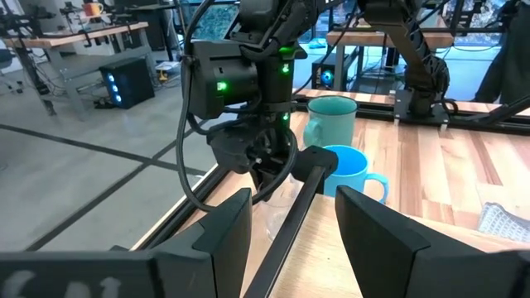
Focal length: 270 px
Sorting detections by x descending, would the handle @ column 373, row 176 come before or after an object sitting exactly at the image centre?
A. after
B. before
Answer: B
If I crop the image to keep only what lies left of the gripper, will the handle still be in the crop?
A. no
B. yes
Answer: A
